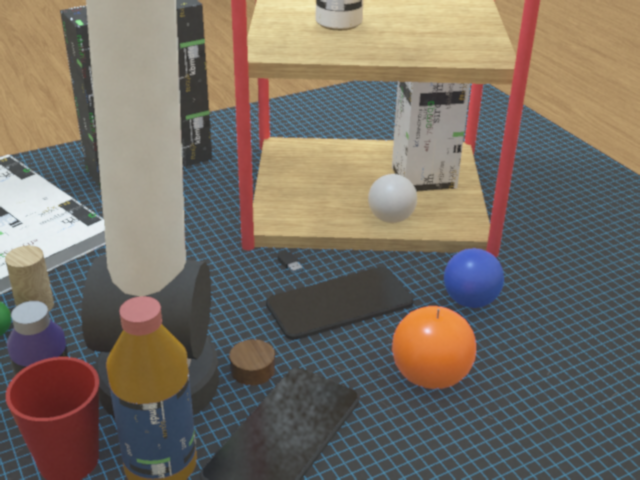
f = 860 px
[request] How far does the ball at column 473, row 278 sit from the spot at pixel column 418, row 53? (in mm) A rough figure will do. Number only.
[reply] 242
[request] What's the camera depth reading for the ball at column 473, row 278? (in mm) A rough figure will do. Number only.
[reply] 879
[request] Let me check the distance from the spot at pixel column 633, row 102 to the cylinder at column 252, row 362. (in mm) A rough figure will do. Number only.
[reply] 2774
